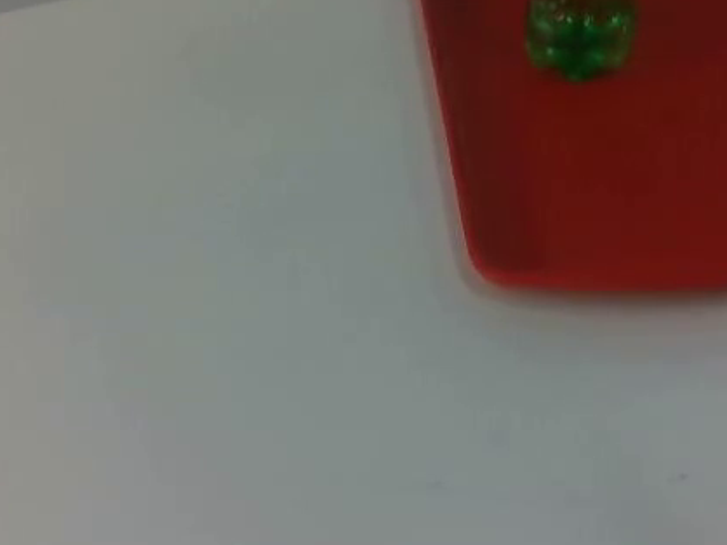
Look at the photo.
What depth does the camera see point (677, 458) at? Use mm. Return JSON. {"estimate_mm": 454}
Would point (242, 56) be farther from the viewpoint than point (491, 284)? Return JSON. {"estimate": true}
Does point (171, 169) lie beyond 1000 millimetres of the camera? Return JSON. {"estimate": false}
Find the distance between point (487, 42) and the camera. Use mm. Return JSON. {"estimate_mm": 663}
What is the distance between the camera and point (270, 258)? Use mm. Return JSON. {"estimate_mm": 553}
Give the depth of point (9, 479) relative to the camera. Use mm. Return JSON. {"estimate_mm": 472}
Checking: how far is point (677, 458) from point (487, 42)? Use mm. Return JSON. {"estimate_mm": 309}
